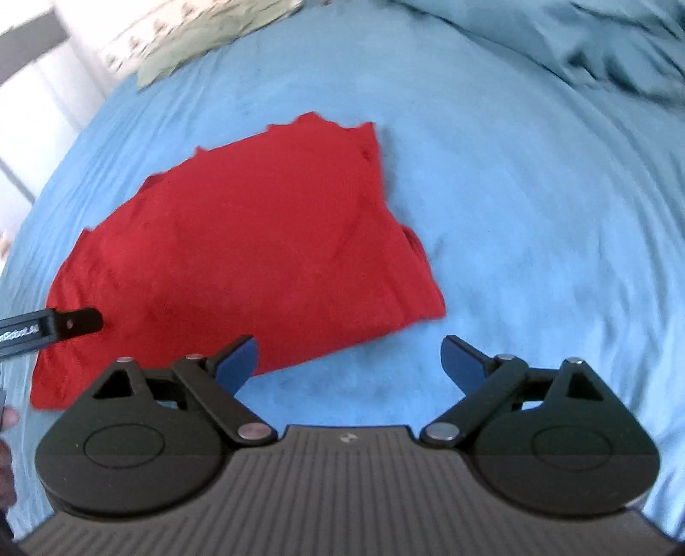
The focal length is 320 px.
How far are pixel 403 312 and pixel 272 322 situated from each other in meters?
0.078

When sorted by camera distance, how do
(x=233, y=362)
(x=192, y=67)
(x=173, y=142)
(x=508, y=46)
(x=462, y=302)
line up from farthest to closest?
1. (x=192, y=67)
2. (x=173, y=142)
3. (x=508, y=46)
4. (x=462, y=302)
5. (x=233, y=362)

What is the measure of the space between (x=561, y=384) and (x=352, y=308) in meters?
0.123

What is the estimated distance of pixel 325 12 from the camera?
26.90 inches

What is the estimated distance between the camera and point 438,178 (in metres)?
0.222

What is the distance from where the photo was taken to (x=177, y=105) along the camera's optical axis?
20.78 inches

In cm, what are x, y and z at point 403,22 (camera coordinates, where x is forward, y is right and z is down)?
(45.7, 10.7, -43.9)

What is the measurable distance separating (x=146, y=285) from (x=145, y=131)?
1.473 ft

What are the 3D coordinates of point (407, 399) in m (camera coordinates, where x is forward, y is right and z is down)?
(0.148, 0.031, 0.070)

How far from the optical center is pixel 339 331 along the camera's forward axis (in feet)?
0.568

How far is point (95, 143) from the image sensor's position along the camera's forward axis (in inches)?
24.92

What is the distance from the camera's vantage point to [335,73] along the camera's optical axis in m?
0.374

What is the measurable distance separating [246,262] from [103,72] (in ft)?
5.763

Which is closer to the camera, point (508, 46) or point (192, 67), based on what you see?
point (508, 46)

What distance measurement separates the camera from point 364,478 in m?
0.044

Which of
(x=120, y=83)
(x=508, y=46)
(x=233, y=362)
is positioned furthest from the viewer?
(x=120, y=83)

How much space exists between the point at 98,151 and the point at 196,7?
963 mm

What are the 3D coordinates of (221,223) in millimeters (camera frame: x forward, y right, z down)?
(240, -99, -30)

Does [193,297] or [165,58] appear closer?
[193,297]

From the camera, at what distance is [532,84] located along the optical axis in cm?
25.6

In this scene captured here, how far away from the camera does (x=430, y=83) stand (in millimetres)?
300

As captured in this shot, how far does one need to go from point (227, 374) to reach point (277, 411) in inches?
3.27

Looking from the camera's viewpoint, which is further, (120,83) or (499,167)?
(120,83)
